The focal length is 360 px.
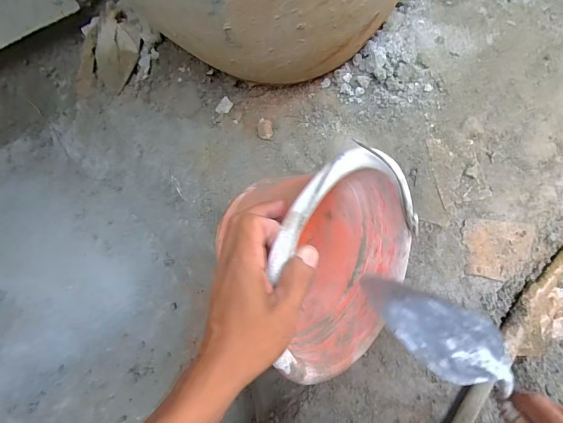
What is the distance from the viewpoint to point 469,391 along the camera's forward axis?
453 millimetres

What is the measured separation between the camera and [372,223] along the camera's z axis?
48.3 centimetres

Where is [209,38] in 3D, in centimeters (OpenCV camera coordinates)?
(-9.5, -22.8, 47.2)

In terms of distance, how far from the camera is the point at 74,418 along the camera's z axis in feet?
2.179

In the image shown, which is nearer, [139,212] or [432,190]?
[432,190]

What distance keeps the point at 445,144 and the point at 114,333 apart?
0.716m

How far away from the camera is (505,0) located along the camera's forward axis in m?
0.664

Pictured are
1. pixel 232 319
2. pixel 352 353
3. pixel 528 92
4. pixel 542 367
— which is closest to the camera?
pixel 232 319

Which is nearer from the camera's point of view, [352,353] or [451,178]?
[352,353]

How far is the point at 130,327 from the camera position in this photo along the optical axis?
718 millimetres

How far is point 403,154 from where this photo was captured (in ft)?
1.941

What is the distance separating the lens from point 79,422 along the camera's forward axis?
2.161ft

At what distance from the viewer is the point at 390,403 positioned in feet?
1.456

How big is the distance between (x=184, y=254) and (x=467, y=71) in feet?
2.002

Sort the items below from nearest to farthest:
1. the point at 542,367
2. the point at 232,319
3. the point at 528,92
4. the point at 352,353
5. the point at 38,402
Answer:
the point at 232,319 → the point at 352,353 → the point at 542,367 → the point at 528,92 → the point at 38,402

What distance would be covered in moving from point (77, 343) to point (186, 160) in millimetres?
430

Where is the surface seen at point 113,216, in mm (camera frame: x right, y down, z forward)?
(-380, 12, 804)

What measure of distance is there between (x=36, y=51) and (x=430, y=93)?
2.828 feet

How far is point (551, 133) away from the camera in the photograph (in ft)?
1.930

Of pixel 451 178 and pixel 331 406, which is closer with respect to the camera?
pixel 331 406

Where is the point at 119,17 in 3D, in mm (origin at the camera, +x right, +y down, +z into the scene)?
(-339, -405, 744)

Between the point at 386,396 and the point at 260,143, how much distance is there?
456 mm

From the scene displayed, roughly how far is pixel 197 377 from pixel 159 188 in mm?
534
